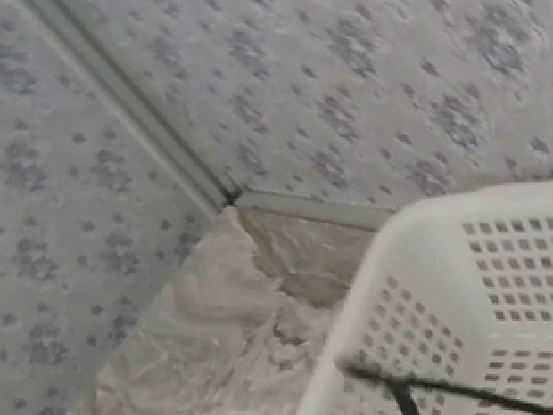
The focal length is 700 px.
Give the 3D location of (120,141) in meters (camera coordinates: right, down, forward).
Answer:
(-0.154, -0.064, 0.746)

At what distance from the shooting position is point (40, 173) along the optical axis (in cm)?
69.9

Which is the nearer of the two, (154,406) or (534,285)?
(534,285)

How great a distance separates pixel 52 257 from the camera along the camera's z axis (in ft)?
2.336

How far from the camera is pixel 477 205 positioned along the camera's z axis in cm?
39.8

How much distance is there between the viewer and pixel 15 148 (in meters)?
0.683

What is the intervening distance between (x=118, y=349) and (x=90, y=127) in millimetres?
219

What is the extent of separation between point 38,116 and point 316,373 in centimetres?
43.4

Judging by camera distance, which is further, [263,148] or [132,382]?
[263,148]

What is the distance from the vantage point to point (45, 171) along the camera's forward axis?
70.2 cm

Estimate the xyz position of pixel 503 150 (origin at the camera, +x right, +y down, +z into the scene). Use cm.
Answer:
(15.5, -3.9, 46.6)

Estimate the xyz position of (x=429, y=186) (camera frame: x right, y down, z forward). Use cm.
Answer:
(12.3, -1.7, 55.7)

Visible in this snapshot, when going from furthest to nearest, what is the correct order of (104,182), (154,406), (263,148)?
(104,182)
(263,148)
(154,406)

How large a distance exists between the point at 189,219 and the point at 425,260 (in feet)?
1.408

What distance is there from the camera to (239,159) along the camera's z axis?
743 millimetres

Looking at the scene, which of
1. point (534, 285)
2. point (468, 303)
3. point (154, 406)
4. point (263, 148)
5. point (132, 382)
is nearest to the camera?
point (534, 285)

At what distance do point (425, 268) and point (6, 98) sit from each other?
1.423 ft

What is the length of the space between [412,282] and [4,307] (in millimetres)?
433

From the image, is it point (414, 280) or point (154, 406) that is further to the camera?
point (154, 406)

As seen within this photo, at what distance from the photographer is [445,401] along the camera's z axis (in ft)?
1.361

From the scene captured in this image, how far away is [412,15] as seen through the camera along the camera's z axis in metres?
0.424

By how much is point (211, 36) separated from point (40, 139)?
0.214 meters

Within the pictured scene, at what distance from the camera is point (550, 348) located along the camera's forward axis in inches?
16.30
